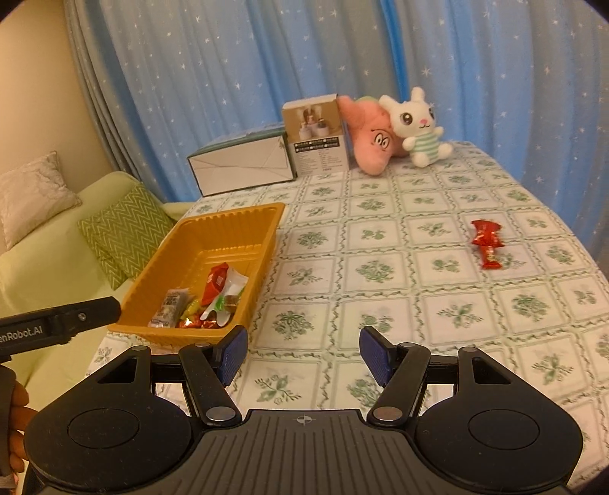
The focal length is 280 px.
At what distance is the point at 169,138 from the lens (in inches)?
46.72

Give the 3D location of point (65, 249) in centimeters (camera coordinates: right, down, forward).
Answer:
(-108.4, -6.7, 96.6)

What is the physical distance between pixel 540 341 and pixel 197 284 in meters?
0.498

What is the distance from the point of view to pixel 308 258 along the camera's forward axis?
440mm

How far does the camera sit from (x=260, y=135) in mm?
650

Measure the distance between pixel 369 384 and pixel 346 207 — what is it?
13.57 inches

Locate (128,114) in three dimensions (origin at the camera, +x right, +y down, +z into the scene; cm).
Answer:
(-90.7, -77.6, 112.2)

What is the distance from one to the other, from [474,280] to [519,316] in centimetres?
8.1

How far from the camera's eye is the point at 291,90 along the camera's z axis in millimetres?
873

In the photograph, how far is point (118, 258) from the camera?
108.9 centimetres

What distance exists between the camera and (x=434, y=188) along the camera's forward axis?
1.670 ft

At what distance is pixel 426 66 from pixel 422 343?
741 mm

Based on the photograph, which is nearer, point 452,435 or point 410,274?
point 452,435

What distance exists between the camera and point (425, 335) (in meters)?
0.285

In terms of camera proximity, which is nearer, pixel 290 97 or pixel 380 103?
pixel 380 103

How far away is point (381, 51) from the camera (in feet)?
1.980

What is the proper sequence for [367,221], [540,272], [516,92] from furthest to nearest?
[516,92]
[367,221]
[540,272]

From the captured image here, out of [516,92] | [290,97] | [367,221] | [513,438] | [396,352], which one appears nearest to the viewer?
[513,438]

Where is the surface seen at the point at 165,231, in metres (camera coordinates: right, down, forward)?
(-0.659, -0.156, 1.250)

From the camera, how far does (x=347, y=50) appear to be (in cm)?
67.5

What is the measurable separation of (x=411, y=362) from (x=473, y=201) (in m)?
0.482

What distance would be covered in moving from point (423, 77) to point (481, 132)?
26.2cm

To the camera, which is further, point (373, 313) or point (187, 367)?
point (373, 313)
